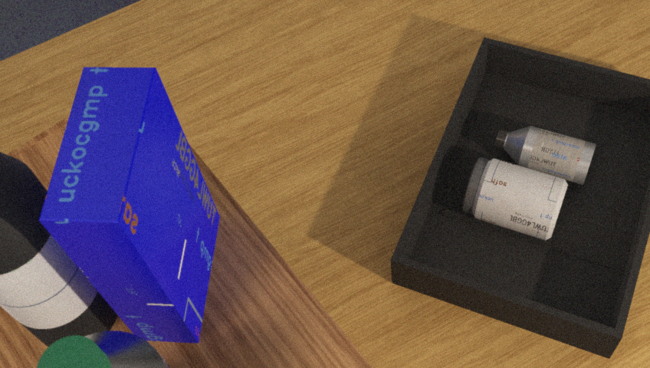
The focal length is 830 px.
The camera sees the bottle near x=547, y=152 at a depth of 117 cm.
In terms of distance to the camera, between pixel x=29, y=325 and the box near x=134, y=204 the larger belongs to pixel x=29, y=325.
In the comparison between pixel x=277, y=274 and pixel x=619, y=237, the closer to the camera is pixel x=277, y=274.
